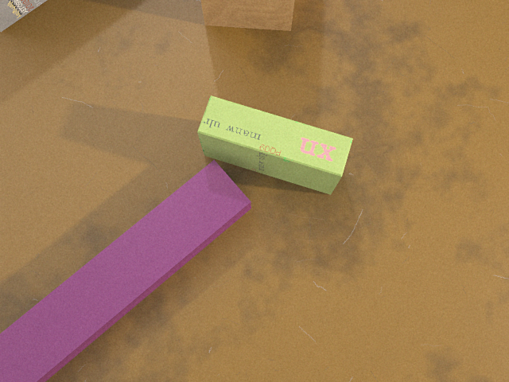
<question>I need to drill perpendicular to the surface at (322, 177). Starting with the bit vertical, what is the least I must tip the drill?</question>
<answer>about 90°</answer>
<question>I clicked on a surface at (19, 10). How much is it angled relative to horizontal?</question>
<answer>about 90°</answer>
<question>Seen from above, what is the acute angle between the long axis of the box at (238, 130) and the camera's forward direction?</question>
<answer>about 72°</answer>
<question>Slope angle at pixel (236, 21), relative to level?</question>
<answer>about 90°</answer>
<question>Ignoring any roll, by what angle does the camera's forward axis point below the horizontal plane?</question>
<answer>about 77°</answer>
